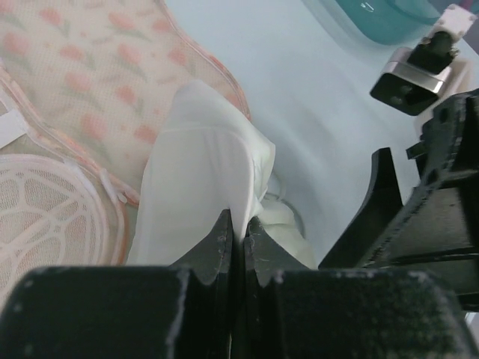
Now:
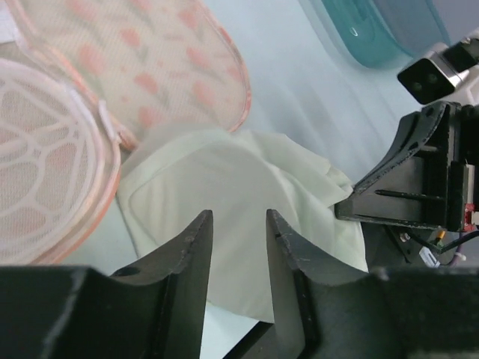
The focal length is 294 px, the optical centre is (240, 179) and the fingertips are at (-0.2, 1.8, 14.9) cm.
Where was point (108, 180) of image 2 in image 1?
[115, 244]
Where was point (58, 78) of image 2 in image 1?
[63, 158]
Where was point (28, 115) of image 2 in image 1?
[46, 196]
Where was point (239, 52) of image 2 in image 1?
[232, 76]
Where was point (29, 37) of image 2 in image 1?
[36, 127]
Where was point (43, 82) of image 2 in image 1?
[51, 166]
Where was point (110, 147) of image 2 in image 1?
[114, 211]
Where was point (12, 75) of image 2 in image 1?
[27, 166]
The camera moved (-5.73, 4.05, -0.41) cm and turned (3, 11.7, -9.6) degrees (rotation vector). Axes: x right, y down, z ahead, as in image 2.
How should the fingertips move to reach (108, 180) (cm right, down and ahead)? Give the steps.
In image 1: (115, 244)
Lens distortion: small
With the camera's turn undone = (115, 244) rotated by (-3, -11.7, 9.6) degrees = (22, 239)
Disparity in x = 22 − 108 = -86 px
Pixels from centre = 22 − 240 = -218 px
Depth = (focal length × move right − pixels from centre × move ahead) ÷ disparity = (294 × (-5.73) − (-218) × (-0.41)) ÷ (-86) = (-1684.62 − 89.38) ÷ (-86) = -1774 ÷ (-86) = 20.6 cm
Right of the camera = (x − centre x) × depth ÷ focal length = (108 − 240) × 20.6 ÷ 294 = -9.2 cm
Down from the camera = (y − centre y) × depth ÷ focal length = (180 − 179) × 20.6 ÷ 294 = 0.1 cm
Offset = (right, down, depth) − fingertips = (-9.2, 0.1, 20.6) − (-0.2, 1.8, 14.9) = (-9.0, -1.7, 5.7) cm
Between the fingers? no
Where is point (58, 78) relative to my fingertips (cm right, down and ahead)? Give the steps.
In image 1: (63, 158)
Lens distortion: small
With the camera's turn undone = (63, 158) rotated by (-3, -11.7, 9.6) degrees = (-24, 132)
Disparity in x = -24 − 58 = -82 px
Pixels from centre = -24 − 240 = -264 px
Depth = (focal length × move right − pixels from centre × move ahead) ÷ disparity = (294 × (-5.73) − (-264) × (-0.41)) ÷ (-82) = (-1684.62 − 108.24) ÷ (-82) = -1792.86 ÷ (-82) = 21.9 cm
Right of the camera = (x − centre x) × depth ÷ focal length = (58 − 240) × 21.9 ÷ 294 = -13.6 cm
Down from the camera = (y − centre y) × depth ÷ focal length = (78 − 179) × 21.9 ÷ 294 = -7.5 cm
Offset = (right, down, depth) − fingertips = (-13.6, -7.5, 21.9) − (-0.2, 1.8, 14.9) = (-13.4, -9.3, 7.0) cm
Between the fingers? no
